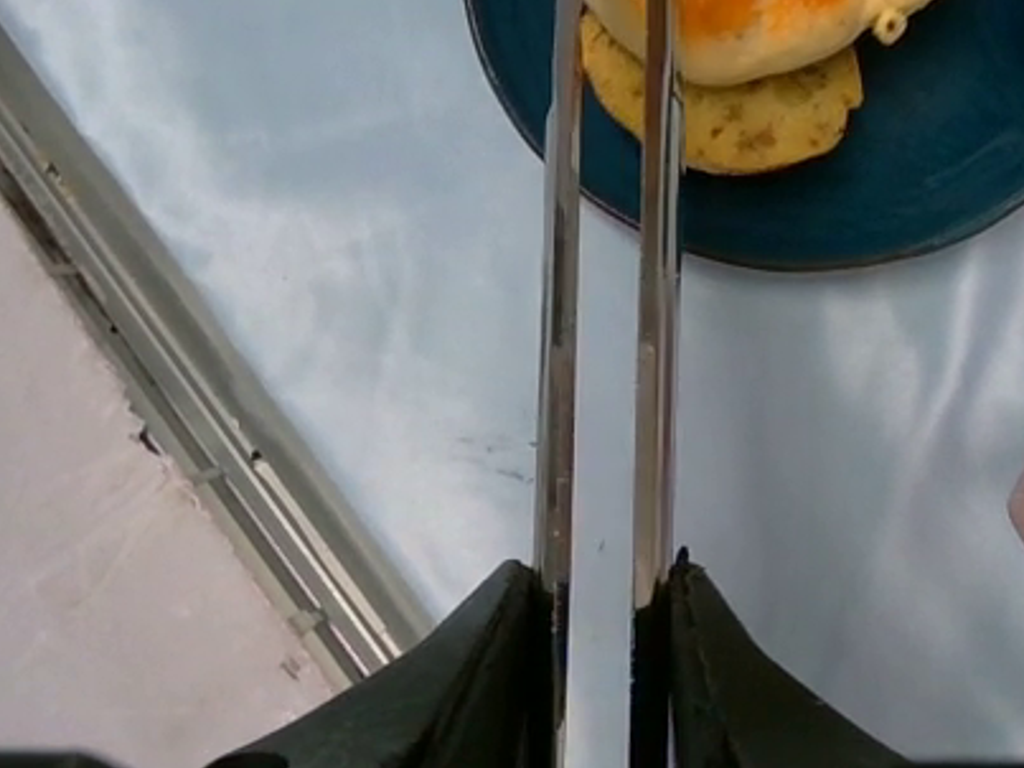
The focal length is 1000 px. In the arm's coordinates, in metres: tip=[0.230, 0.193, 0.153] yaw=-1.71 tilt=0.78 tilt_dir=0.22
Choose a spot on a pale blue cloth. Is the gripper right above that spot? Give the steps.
Pale blue cloth: at (257, 52)
Spot straight below the gripper: (789, 453)
Gap right in the picture ≈ -0.172 m
Gap up in the picture ≈ 0.118 m
Picture right, in the arm's axes = (cos(yaw), sin(yaw)) = (cos(-1.71), sin(-1.71)) = (-0.139, -0.990)
Picture up, in the arm's axes = (-sin(yaw), cos(yaw)) = (0.990, -0.139)
Move = gap right × picture right + gap up × picture up = -0.172 × (-0.139, -0.990) + 0.118 × (0.990, -0.139) = (0.141, 0.154) m
New position = tip + move = (0.230, 0.193) + (0.141, 0.154) = (0.371, 0.347) m
Distance to move = √(0.141² + 0.154²) = 0.209 m
Lined up (within 0.02 m)? 0.209 ≥ 0.02, so no
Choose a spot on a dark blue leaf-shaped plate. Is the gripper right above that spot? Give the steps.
Dark blue leaf-shaped plate: at (987, 102)
Spot straight below the gripper: (789, 453)
Gap right in the picture ≈ 0.049 m
Gap up in the picture ≈ 0.086 m
Picture right, in the arm's axes = (cos(yaw), sin(yaw)) = (cos(-1.71), sin(-1.71)) = (-0.139, -0.990)
Picture up, in the arm's axes = (-sin(yaw), cos(yaw)) = (0.990, -0.139)
Move = gap right × picture right + gap up × picture up = 0.049 × (-0.139, -0.990) + 0.086 × (0.990, -0.139) = (0.078, -0.060) m
New position = tip + move = (0.230, 0.193) + (0.078, -0.060) = (0.308, 0.133) m
Distance to move = √(0.078² + (-0.060)²) = 0.098 m
Lined up (within 0.02 m)? 0.098 ≥ 0.02, so no
